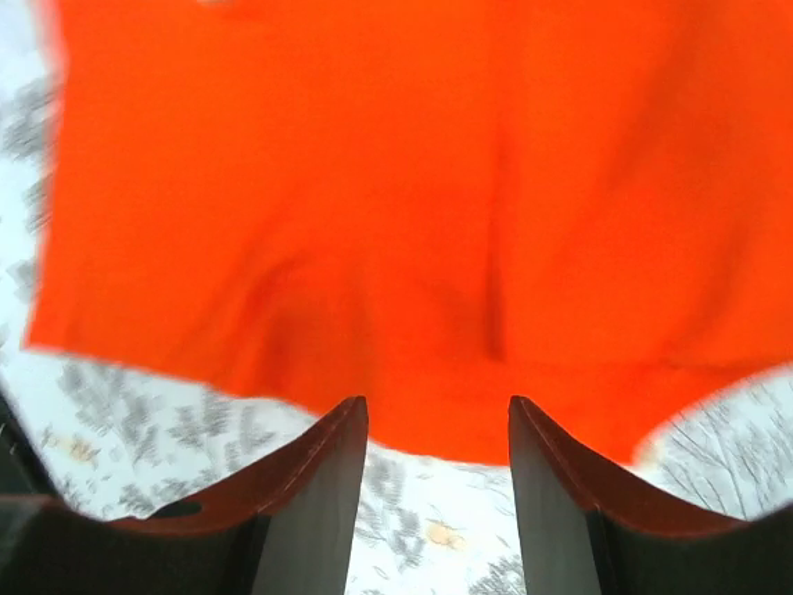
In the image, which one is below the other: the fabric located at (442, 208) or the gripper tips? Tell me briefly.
The gripper tips appear below the fabric located at (442, 208) in the image.
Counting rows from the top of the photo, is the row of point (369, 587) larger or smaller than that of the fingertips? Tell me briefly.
The row number is larger for point (369, 587).
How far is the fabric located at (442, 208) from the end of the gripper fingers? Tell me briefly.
The fabric located at (442, 208) sits 11.1 centimeters from the gripper's fingertips.
